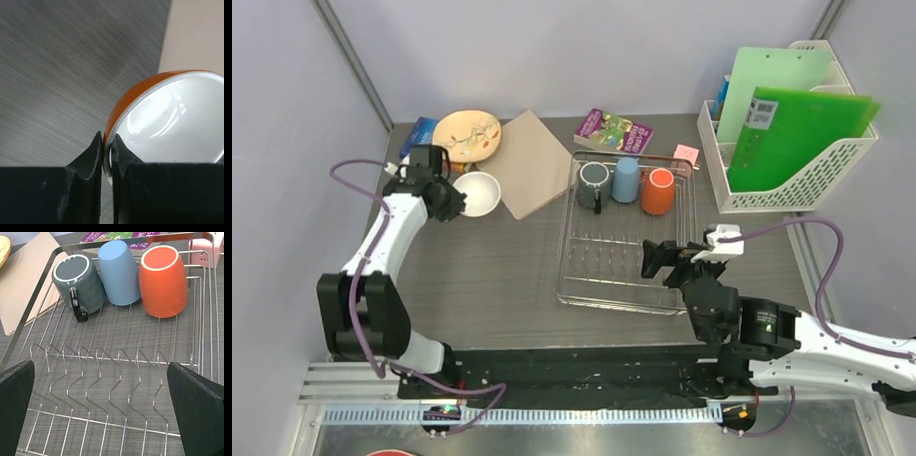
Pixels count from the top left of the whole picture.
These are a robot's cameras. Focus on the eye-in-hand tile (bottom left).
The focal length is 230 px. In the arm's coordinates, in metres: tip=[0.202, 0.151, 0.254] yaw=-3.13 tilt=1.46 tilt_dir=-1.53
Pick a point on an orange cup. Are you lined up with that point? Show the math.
Orange cup: pixel (164, 280)
Going straight down, the gripper lands at: (151, 439)
Gap right in the image ≈ 0.057 m
Gap up in the image ≈ 0.205 m
Image right, in the arm's axes = (cos(yaw), sin(yaw)) = (cos(-3.13), sin(-3.13)) = (-1.000, -0.012)
Image up, in the arm's axes = (-sin(yaw), cos(yaw)) = (0.012, -1.000)
Move = gap right × image right + gap up × image up = 0.057 × (-1.000, -0.012) + 0.205 × (0.012, -1.000) = (-0.055, -0.206) m
New position = tip + move = (0.202, 0.151) + (-0.055, -0.206) = (0.147, -0.055) m
Distance to move = √((-0.055)² + (-0.206)²) = 0.213 m
Lined up (within 0.02 m)? 0.213 ≥ 0.02, so no
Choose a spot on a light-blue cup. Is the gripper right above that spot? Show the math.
Light-blue cup: pixel (118, 270)
Going straight down, the gripper lands at: (151, 439)
Gap right in the image ≈ -0.014 m
Gap up in the image ≈ 0.255 m
Image right, in the arm's axes = (cos(yaw), sin(yaw)) = (cos(-3.13), sin(-3.13)) = (-1.000, -0.012)
Image up, in the arm's axes = (-sin(yaw), cos(yaw)) = (0.012, -1.000)
Move = gap right × image right + gap up × image up = -0.014 × (-1.000, -0.012) + 0.255 × (0.012, -1.000) = (0.017, -0.255) m
New position = tip + move = (0.202, 0.151) + (0.017, -0.255) = (0.219, -0.104) m
Distance to move = √(0.017² + (-0.255)²) = 0.256 m
Lined up (within 0.02 m)? 0.256 ≥ 0.02, so no
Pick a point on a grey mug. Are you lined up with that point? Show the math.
Grey mug: pixel (78, 280)
Going straight down, the gripper lands at: (151, 439)
Gap right in the image ≈ -0.085 m
Gap up in the image ≈ 0.246 m
Image right, in the arm's axes = (cos(yaw), sin(yaw)) = (cos(-3.13), sin(-3.13)) = (-1.000, -0.012)
Image up, in the arm's axes = (-sin(yaw), cos(yaw)) = (0.012, -1.000)
Move = gap right × image right + gap up × image up = -0.085 × (-1.000, -0.012) + 0.246 × (0.012, -1.000) = (0.088, -0.245) m
New position = tip + move = (0.202, 0.151) + (0.088, -0.245) = (0.290, -0.094) m
Distance to move = √(0.088² + (-0.245)²) = 0.260 m
Lined up (within 0.02 m)? 0.260 ≥ 0.02, so no
